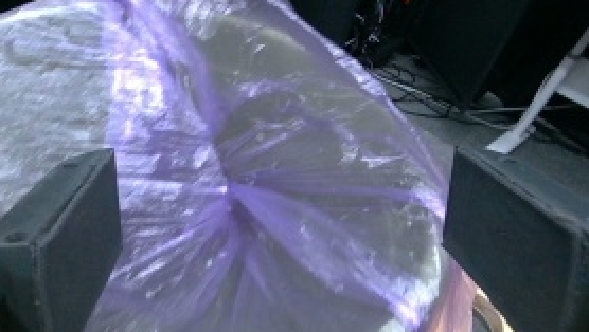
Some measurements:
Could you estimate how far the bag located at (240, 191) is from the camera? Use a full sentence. The depth of the bag located at (240, 191) is 19.5 centimeters.
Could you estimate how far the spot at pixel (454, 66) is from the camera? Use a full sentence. The depth of the spot at pixel (454, 66) is 177.4 centimeters.
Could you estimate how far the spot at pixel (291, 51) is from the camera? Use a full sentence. The depth of the spot at pixel (291, 51) is 20.5 centimeters.
